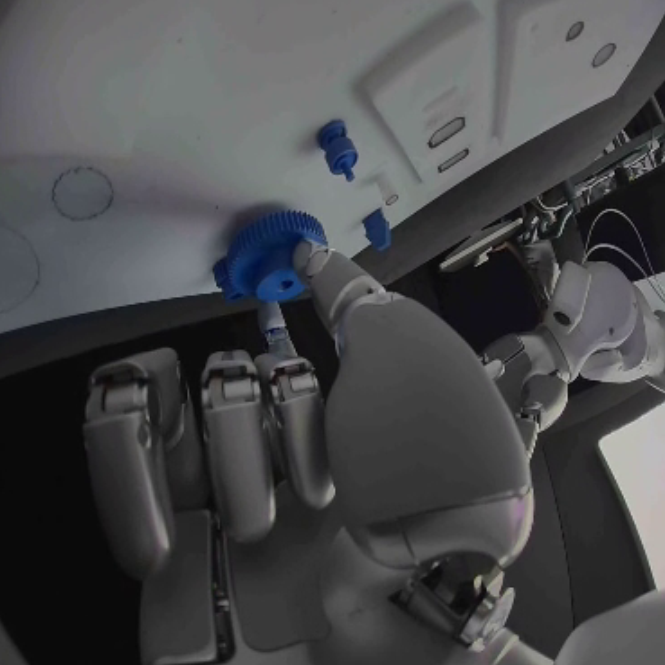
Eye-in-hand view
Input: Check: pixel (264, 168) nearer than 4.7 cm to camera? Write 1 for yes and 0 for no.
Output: 0
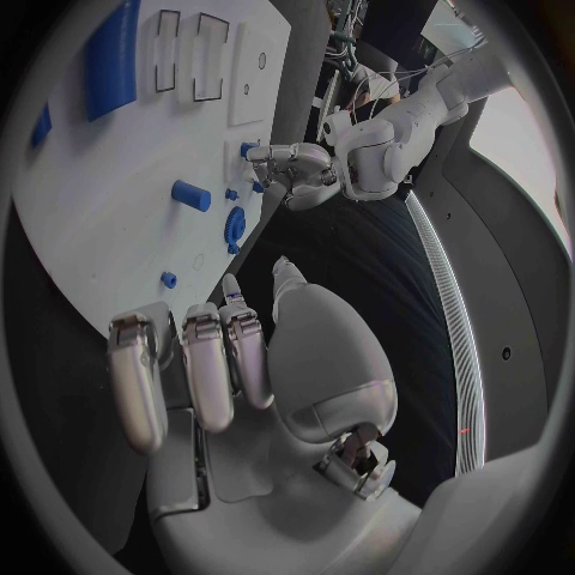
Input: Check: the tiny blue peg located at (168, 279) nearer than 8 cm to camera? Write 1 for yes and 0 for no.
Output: 0
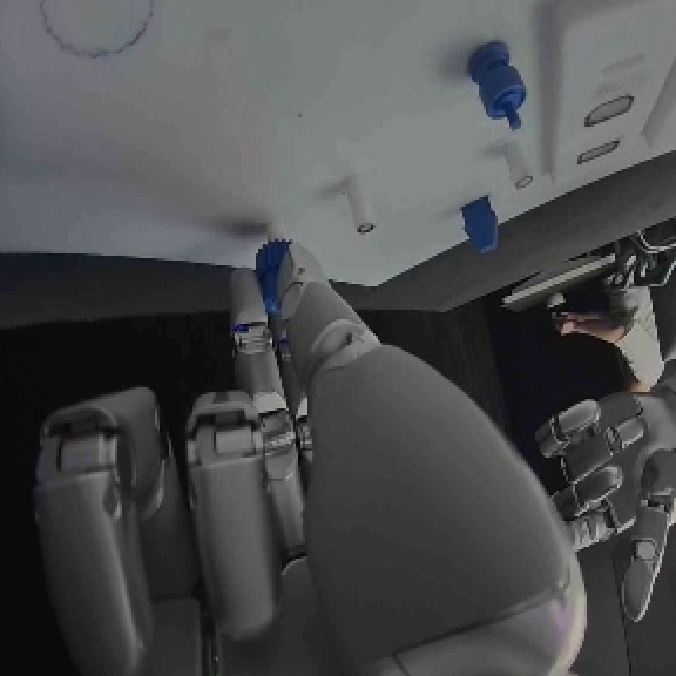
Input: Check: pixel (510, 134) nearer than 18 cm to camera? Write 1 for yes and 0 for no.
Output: 1
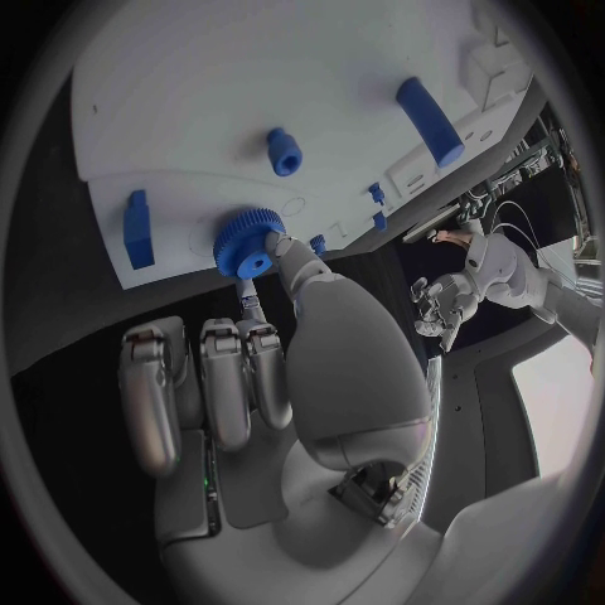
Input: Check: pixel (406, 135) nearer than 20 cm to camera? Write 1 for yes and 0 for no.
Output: 1
